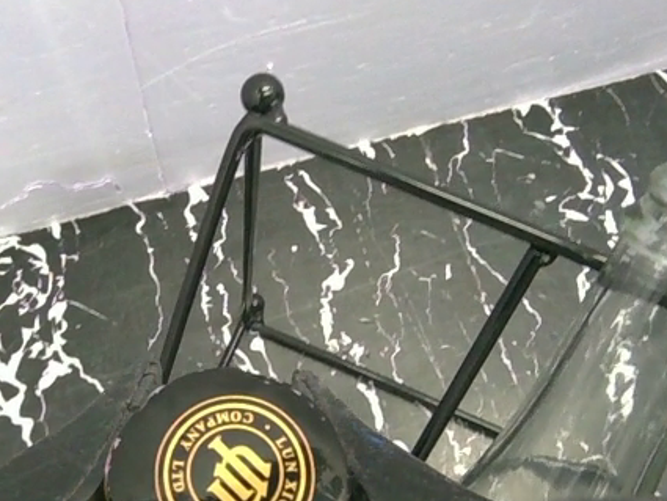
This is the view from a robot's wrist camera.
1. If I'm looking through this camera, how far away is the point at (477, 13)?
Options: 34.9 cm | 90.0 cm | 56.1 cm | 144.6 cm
34.9 cm
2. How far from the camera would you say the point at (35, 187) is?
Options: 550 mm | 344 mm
344 mm
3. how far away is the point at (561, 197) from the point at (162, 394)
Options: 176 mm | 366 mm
366 mm
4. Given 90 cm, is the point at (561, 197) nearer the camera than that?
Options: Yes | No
Yes
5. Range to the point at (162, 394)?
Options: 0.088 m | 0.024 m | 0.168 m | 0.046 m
0.088 m
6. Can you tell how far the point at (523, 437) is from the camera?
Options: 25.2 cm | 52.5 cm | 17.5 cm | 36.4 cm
17.5 cm
